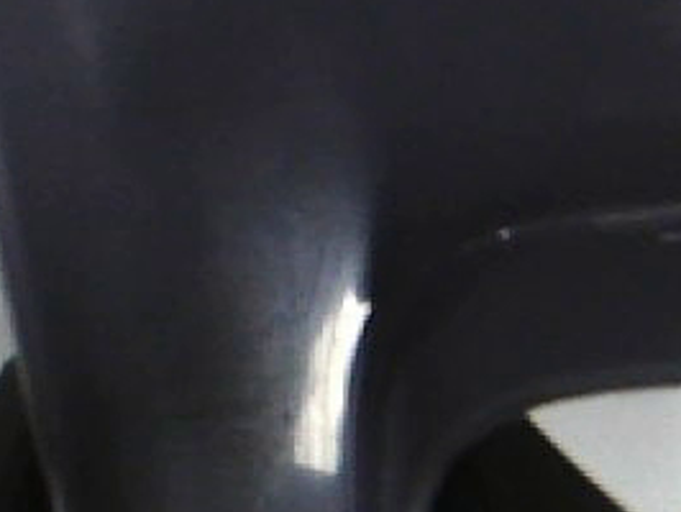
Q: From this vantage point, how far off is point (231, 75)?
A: 11.4 centimetres
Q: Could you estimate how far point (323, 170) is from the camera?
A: 11.9 centimetres
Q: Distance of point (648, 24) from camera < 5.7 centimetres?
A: no
